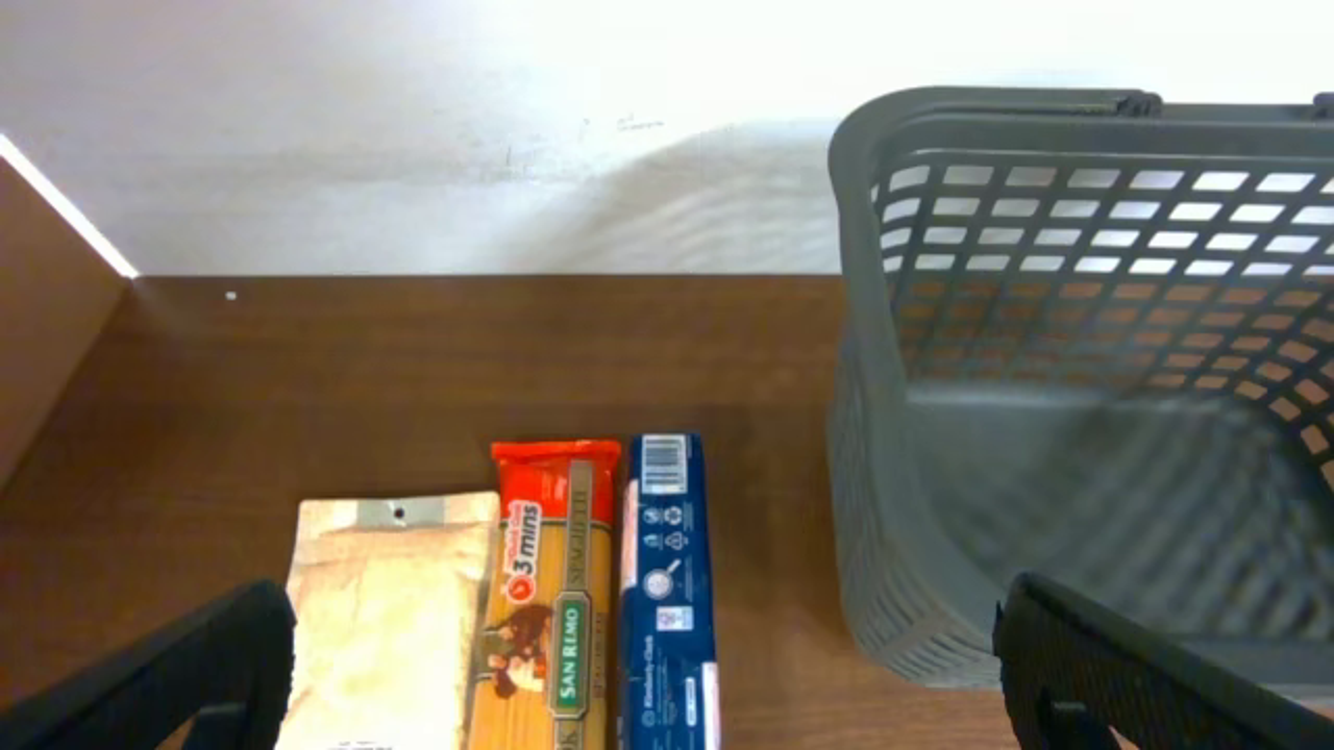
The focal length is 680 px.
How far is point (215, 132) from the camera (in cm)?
54.3
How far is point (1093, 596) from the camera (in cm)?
46.8
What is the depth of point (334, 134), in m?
0.544
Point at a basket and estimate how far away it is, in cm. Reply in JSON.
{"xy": [1080, 430], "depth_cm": 54.0}
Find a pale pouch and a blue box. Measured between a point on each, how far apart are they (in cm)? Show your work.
Pale pouch: pixel (390, 559), depth: about 49.4 cm
Blue box: pixel (670, 719), depth: about 38.4 cm
Difference across the image: about 21.4 cm
Depth difference = 49.4 - 38.4 = 11.0 cm
Total distance = sqrt(difference across the image^2 + depth difference^2) = sqrt(21.4^2 + 11.0^2) = 24.1 cm
